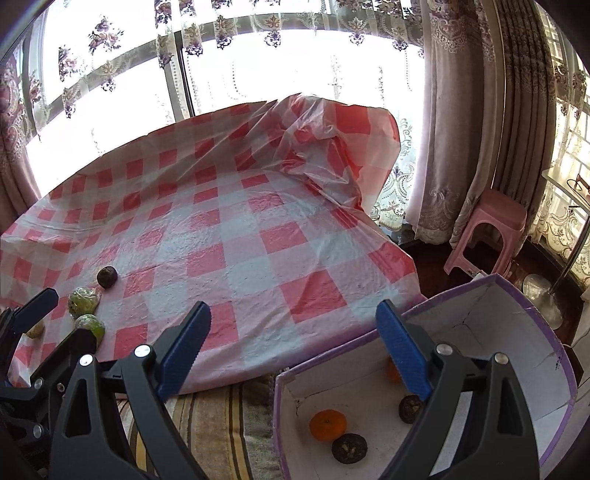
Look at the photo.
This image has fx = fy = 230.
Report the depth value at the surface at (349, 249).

The estimated depth of the surface at (349, 249) from the camera is 28.7 centimeters.

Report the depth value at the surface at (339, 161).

The estimated depth of the surface at (339, 161) from the camera is 33.7 centimeters.

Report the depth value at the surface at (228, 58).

The estimated depth of the surface at (228, 58) from the camera is 51.9 centimeters.

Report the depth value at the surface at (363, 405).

The estimated depth of the surface at (363, 405) from the camera is 22.2 centimeters.

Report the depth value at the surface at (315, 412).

The estimated depth of the surface at (315, 412) from the camera is 22.3 centimeters.

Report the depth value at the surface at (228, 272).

The estimated depth of the surface at (228, 272) from the camera is 28.0 centimeters.

